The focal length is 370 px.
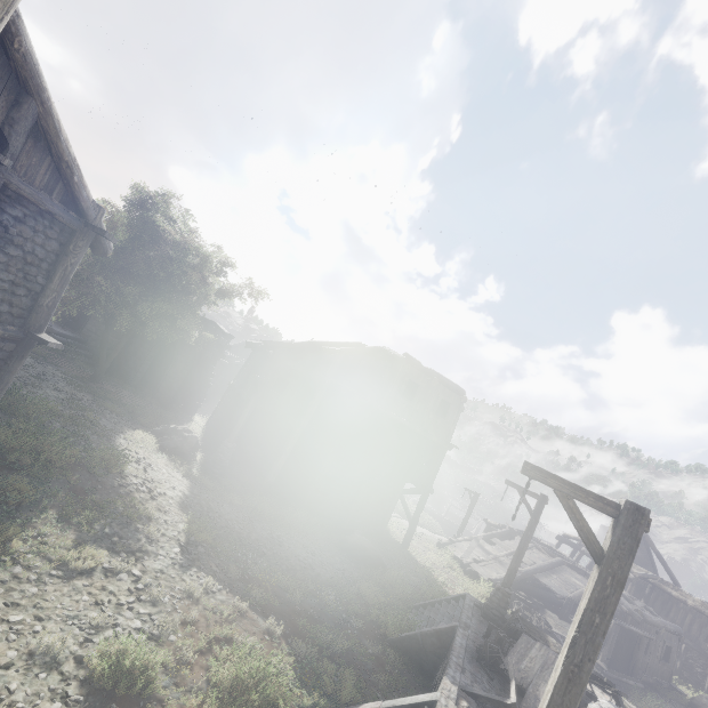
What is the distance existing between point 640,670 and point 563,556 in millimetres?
8427

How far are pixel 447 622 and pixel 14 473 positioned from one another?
13240mm

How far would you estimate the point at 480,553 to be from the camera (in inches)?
988

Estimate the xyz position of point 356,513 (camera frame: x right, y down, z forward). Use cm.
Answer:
(15, 878, 2001)

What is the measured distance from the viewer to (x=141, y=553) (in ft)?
30.5

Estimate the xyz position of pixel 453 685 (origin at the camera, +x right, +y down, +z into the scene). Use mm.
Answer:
(2109, 7018, 7672)

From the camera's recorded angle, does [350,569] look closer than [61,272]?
No

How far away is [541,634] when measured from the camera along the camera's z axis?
40.6 feet

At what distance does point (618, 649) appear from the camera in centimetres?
2005

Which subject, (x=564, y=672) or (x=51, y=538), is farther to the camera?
(x=51, y=538)

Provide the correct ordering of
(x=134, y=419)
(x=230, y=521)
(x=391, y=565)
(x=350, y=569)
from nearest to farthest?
(x=230, y=521), (x=350, y=569), (x=391, y=565), (x=134, y=419)

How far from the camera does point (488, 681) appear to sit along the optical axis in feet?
28.9

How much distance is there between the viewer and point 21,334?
27.5 feet

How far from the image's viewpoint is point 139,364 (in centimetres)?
2585

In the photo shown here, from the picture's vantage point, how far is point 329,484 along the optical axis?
19230mm

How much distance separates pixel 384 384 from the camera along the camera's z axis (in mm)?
18641

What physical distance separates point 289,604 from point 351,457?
957 cm

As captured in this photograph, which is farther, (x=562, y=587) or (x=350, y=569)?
(x=562, y=587)

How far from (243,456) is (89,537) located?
13.4 meters

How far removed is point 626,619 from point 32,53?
105 ft

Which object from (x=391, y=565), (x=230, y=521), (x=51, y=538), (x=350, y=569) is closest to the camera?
(x=51, y=538)

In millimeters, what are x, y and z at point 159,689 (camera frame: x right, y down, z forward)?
(-3293, 5670, 6086)

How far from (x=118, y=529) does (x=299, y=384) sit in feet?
40.0
